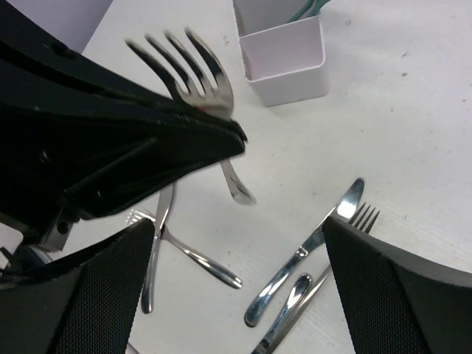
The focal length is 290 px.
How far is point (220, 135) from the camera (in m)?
0.131
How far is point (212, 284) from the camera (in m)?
0.383
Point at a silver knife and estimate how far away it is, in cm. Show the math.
Location: (344, 209)
Edge pixels: (246, 323), (363, 186)
Span in pixels = √((363 - 246)² + (323 - 186)²) = 180 px
True span ≈ 21.8 cm
Depth = focal length × true span / span in pixels = 290 × 21.8 / 180 = 35.1 cm
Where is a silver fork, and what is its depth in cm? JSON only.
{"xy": [287, 318], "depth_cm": 33.9}
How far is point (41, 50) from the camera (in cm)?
11.3
